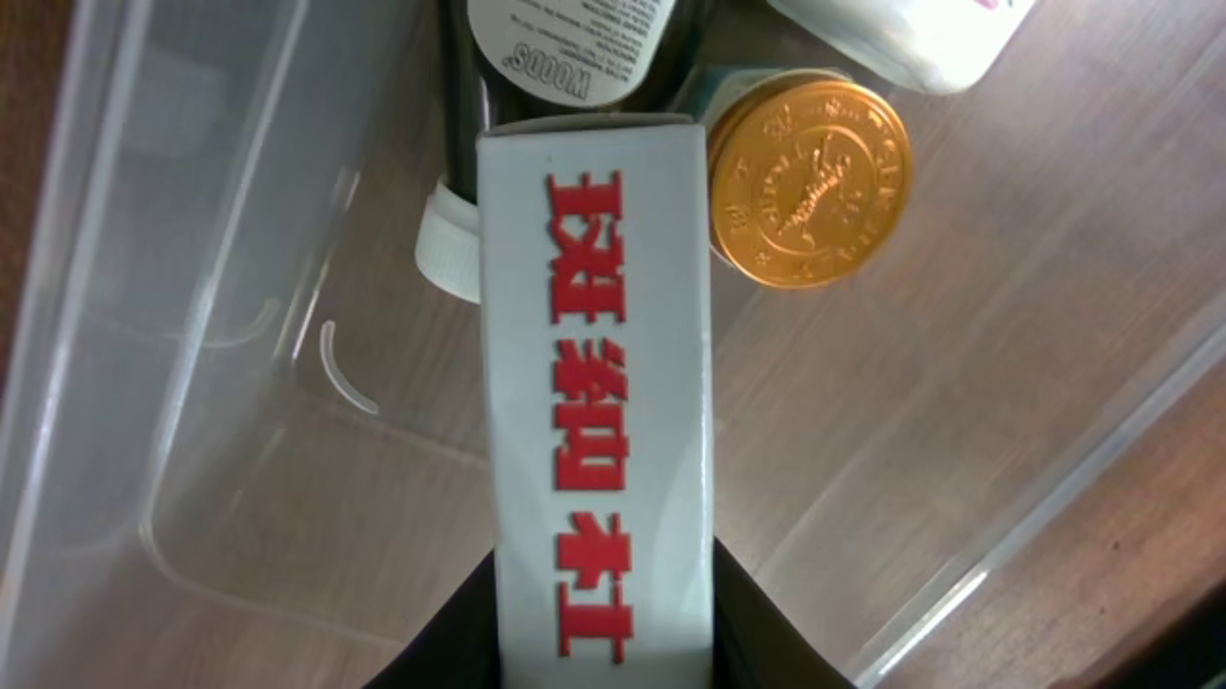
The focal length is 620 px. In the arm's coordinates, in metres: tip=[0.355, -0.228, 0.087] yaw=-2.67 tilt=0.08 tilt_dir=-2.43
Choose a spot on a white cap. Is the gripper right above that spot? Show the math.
White cap: at (449, 236)
Going straight down, the gripper lands at: (586, 321)
Error right in the image ≈ -0.030 m
Error up in the image ≈ 0.036 m
Image right, in the arm's axes = (cos(yaw), sin(yaw)) = (cos(-2.67), sin(-2.67)) = (-0.891, -0.454)
Image up, in the arm's axes = (-sin(yaw), cos(yaw)) = (0.454, -0.891)
Move = error right × image right + error up × image up = -0.030 × (-0.891, -0.454) + 0.036 × (0.454, -0.891) = (0.043, -0.018) m
Target = tip + move = (0.355, -0.228) + (0.043, -0.018) = (0.398, -0.246) m
Length of the move = √(0.043² + (-0.018)²) = 0.047 m
Lined up (within 0.02 m)? 0.047 ≥ 0.02, so no
